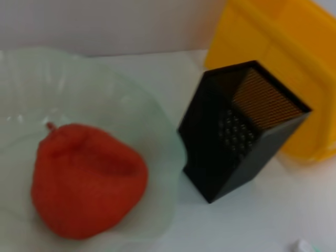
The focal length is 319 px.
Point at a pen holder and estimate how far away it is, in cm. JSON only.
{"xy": [236, 137], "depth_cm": 25.2}
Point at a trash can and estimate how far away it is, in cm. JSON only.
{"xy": [283, 62], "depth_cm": 34.5}
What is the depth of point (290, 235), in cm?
31.1
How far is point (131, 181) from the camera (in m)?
0.23
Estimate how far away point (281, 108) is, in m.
0.29
